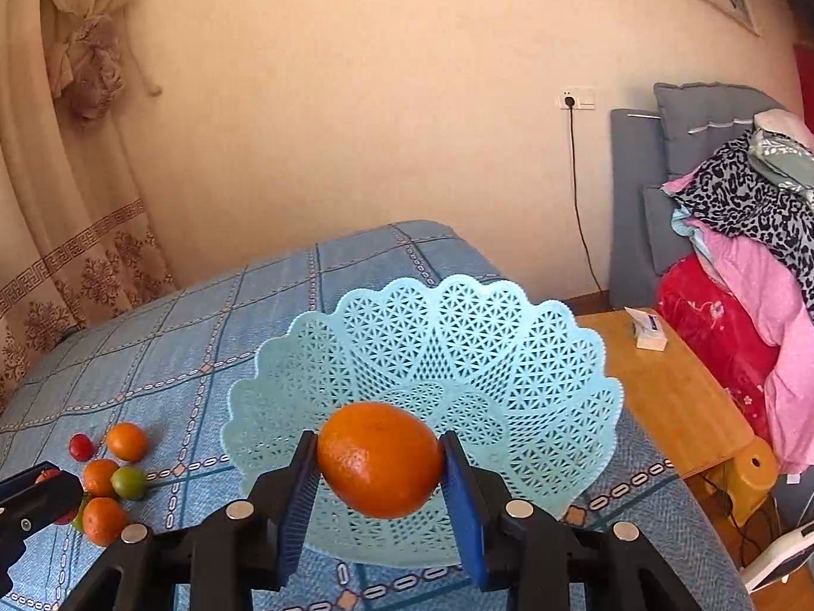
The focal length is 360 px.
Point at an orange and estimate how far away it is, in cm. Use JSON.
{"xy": [379, 458], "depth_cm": 10.1}
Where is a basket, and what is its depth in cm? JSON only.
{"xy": [528, 366], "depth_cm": 22.8}
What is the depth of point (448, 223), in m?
1.164
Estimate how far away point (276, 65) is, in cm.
80.8
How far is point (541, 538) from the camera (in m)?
0.065
